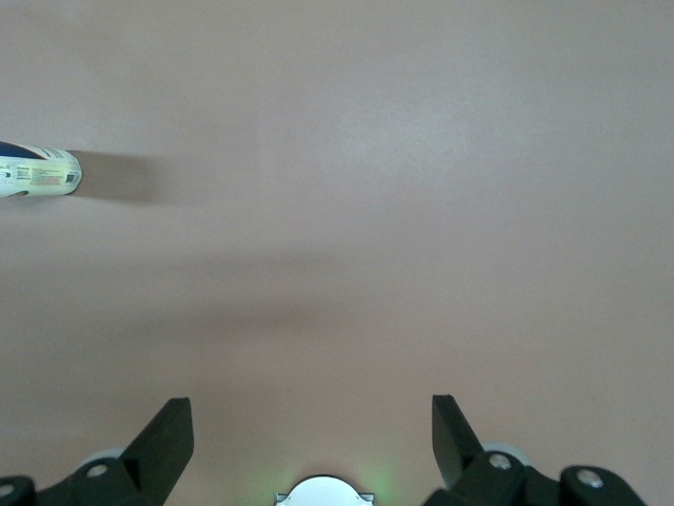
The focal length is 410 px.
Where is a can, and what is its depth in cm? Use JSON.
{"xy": [34, 171], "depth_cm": 54.3}
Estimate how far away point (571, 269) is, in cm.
67.6
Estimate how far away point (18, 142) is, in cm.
65.4
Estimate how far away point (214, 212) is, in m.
0.67
